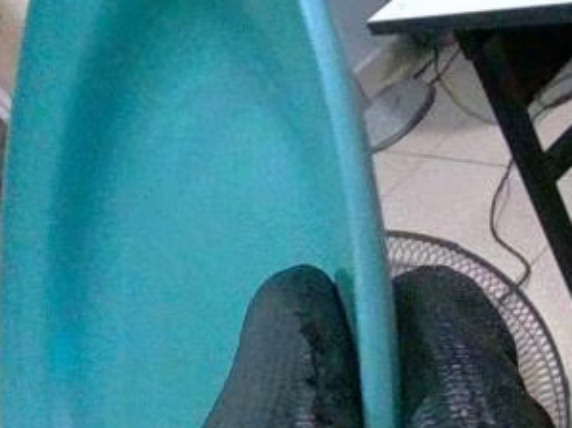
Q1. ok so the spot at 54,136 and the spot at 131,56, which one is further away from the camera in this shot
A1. The spot at 54,136

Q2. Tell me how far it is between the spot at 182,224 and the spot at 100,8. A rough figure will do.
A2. 0.05 metres

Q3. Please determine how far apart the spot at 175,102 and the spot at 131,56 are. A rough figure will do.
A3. 0.02 metres

